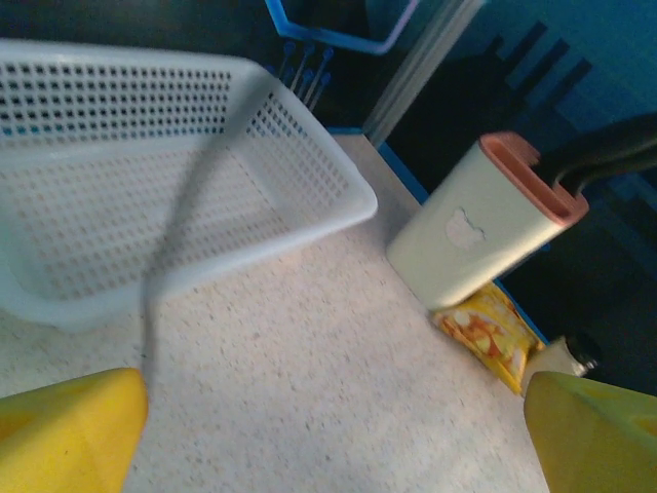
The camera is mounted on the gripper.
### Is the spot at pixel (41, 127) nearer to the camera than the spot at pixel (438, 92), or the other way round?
Looking at the spot at pixel (438, 92) and the spot at pixel (41, 127), what sits nearer the lens is the spot at pixel (41, 127).

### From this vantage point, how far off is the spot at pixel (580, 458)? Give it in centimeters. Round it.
The scene depth at the spot at pixel (580, 458) is 7 cm.

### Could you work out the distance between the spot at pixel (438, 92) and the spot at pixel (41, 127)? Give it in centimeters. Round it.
The distance of the spot at pixel (438, 92) from the spot at pixel (41, 127) is about 58 cm.

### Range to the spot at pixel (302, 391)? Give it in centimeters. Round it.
In camera coordinates, the spot at pixel (302, 391) has a depth of 38 cm.

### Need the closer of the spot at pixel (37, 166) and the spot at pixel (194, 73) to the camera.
The nearer to the camera, of the spot at pixel (37, 166) and the spot at pixel (194, 73), is the spot at pixel (37, 166).

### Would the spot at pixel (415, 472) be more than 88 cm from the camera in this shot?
No.

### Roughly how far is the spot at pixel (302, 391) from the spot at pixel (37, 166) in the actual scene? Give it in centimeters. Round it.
Between the spot at pixel (302, 391) and the spot at pixel (37, 166), the distance is 33 cm.

